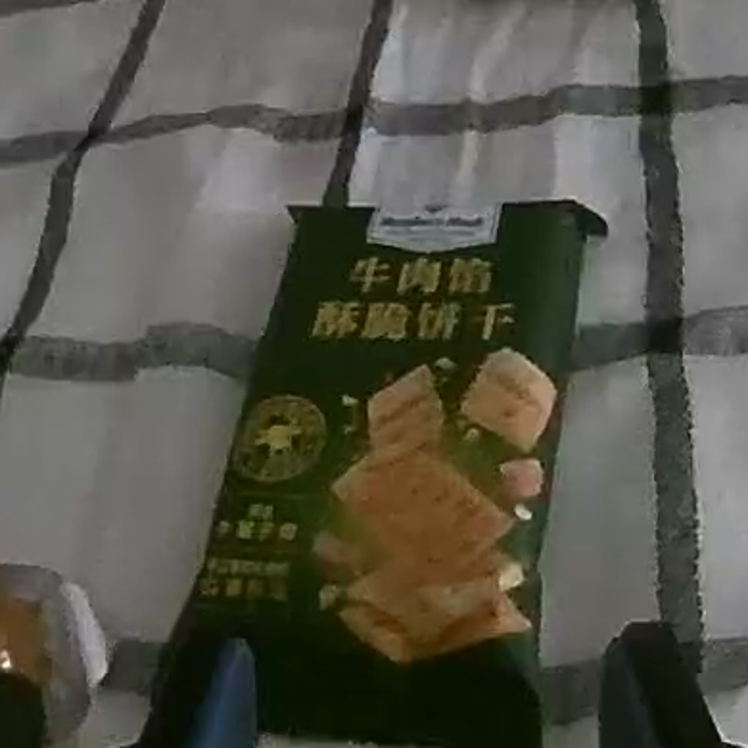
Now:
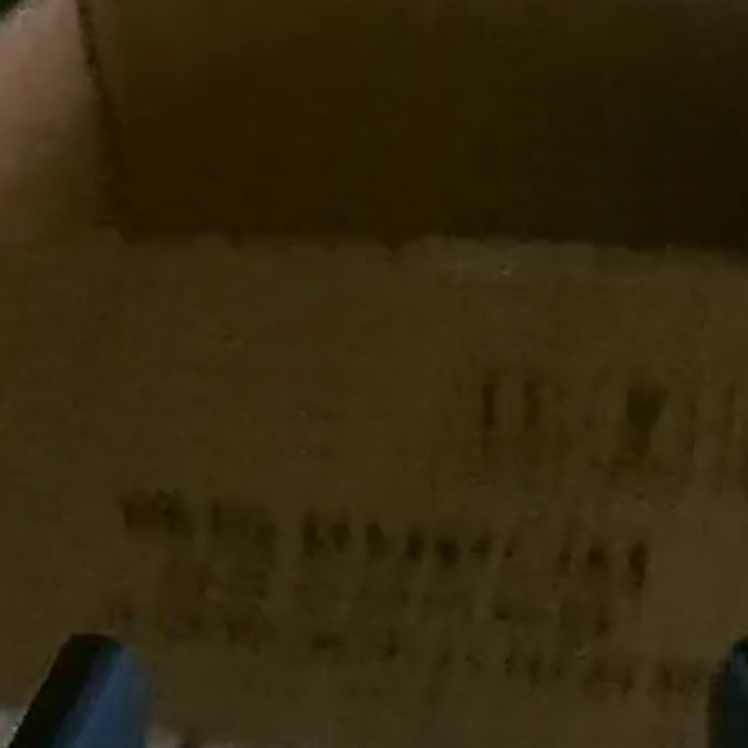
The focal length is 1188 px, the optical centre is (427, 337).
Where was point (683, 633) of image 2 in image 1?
out of view
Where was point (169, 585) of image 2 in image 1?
out of view
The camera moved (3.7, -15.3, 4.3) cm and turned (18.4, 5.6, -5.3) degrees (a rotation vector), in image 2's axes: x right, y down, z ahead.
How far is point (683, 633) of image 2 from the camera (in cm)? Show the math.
In image 1: out of view, so can't triangulate
Depth by eye ≈ 21.7 cm
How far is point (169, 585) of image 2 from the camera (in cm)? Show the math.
In image 1: out of view, so can't triangulate
Depth by eye ≈ 24.1 cm
